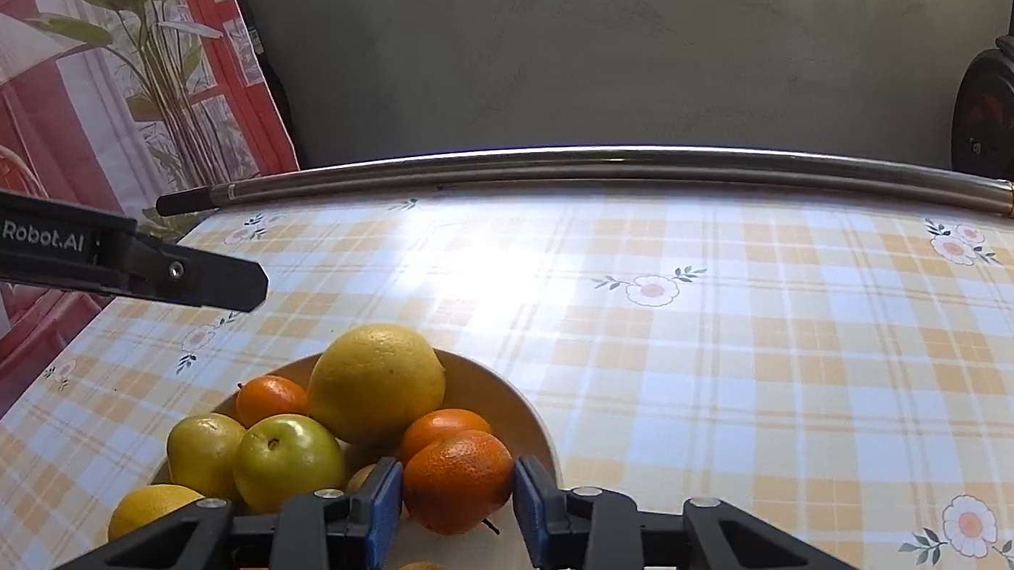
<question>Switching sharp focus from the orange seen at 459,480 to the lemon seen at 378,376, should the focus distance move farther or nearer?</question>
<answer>Farther.</answer>
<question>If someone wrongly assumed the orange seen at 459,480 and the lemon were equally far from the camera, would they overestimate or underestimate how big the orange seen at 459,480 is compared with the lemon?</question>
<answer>Overestimate.</answer>
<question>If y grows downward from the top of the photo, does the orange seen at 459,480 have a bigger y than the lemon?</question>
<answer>Yes.</answer>
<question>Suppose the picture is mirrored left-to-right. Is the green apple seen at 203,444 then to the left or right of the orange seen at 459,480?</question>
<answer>Right.</answer>
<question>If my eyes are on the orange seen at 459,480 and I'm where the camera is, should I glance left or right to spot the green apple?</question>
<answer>Left.</answer>
